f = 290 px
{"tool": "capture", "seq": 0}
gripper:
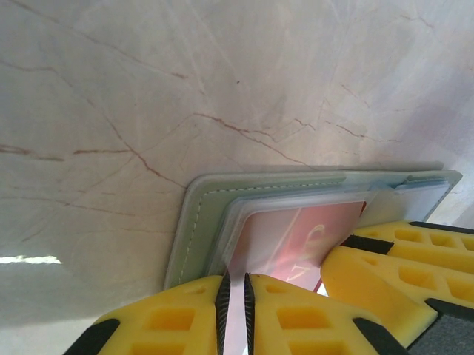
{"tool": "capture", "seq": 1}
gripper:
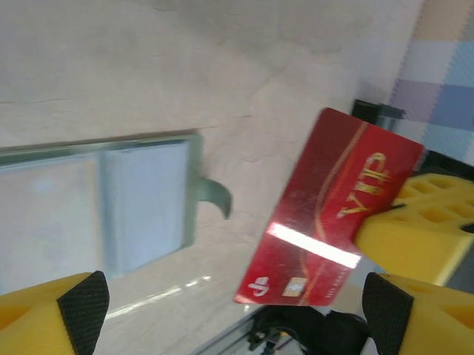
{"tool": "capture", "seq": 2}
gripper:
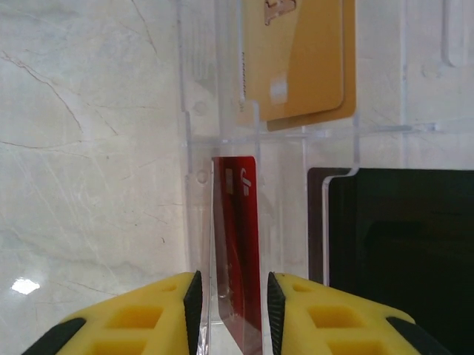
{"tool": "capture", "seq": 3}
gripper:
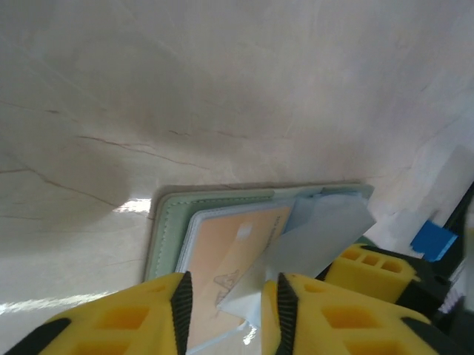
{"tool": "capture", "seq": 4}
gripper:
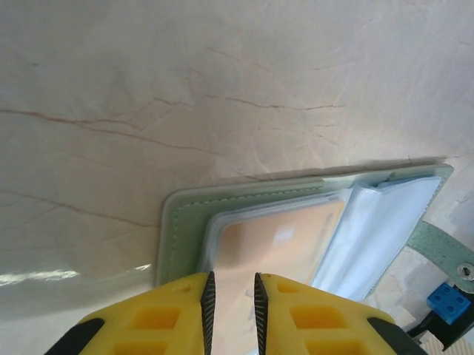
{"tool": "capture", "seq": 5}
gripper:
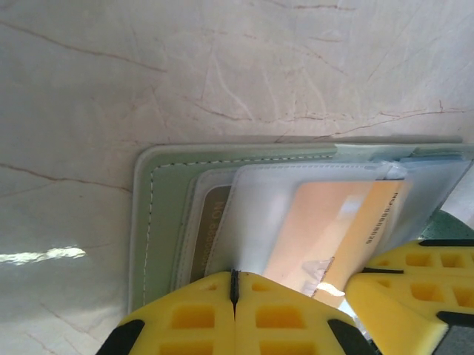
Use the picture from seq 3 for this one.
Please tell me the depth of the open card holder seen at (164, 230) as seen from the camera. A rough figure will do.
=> The camera is separated from the open card holder seen at (164, 230) by 11 cm.
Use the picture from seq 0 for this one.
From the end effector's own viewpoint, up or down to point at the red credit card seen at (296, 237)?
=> Judging by the wrist camera, the tool tip reaches alignment with the red credit card seen at (296, 237) by moving up.
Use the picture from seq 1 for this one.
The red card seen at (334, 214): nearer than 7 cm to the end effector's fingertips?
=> Yes
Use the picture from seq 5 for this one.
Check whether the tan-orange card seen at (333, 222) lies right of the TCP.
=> Yes
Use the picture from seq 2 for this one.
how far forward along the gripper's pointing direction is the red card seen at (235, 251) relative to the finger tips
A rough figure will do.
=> The fingertips would draw even with the red card seen at (235, 251) after a forward move of 3 cm.
